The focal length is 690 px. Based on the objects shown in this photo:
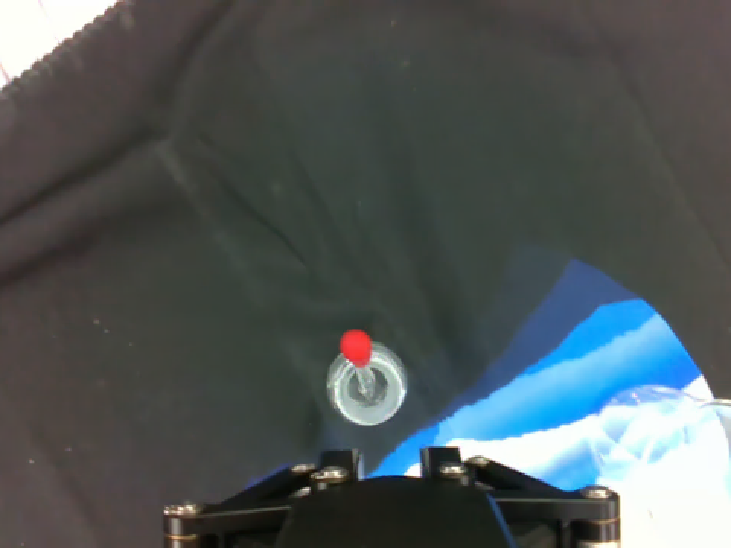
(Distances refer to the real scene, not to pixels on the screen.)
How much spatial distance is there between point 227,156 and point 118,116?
2.82 inches

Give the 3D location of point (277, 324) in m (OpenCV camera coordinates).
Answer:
(-0.056, 0.032, 0.440)

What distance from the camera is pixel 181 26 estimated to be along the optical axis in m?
0.446

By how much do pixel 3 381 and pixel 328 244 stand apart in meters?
0.217

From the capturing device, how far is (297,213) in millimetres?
443

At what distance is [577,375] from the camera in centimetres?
44.0

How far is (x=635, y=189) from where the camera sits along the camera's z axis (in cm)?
44.6

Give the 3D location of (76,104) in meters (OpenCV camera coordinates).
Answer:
(-0.180, -0.106, 0.443)

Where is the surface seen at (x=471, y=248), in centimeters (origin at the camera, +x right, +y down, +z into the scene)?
(6.9, -1.6, 44.3)

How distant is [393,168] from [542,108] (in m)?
0.106

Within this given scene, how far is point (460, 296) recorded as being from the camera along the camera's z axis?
0.442 m

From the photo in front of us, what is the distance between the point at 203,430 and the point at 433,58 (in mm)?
279

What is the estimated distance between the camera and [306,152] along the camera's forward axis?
44.4 centimetres

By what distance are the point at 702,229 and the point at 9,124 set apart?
44.7 cm

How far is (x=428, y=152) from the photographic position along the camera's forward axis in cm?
44.6

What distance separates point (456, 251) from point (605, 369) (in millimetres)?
124

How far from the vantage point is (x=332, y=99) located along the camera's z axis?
44.6 cm

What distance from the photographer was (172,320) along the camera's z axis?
44.0cm
